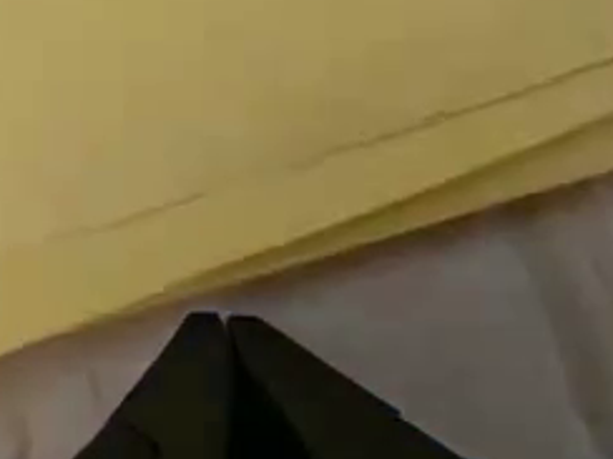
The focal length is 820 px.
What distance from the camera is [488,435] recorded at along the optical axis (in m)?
0.10

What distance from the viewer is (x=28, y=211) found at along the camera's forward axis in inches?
4.40

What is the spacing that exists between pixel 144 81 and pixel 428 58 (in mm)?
38

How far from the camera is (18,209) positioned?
0.368 feet

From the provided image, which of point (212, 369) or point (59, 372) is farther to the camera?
point (59, 372)

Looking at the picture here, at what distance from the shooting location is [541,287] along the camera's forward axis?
0.10m

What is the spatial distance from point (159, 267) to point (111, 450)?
1.68 inches

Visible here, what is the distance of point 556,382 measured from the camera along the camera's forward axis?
0.313 feet

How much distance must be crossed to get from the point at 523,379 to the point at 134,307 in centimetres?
4.8

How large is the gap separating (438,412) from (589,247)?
0.03m

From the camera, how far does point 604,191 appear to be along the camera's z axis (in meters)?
0.10

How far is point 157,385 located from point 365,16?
0.183ft

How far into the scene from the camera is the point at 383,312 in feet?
0.33

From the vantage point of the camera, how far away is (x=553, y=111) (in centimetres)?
10.0

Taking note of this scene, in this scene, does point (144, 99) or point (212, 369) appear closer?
point (212, 369)

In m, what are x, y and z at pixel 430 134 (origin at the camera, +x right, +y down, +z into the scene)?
(0.014, -0.012, 0.103)

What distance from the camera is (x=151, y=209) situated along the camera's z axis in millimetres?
108

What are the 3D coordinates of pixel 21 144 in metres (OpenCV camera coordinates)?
(-0.042, -0.012, 0.114)

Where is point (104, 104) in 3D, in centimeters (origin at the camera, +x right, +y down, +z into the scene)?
(-2.9, -1.8, 11.3)

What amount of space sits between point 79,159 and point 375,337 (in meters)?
0.05
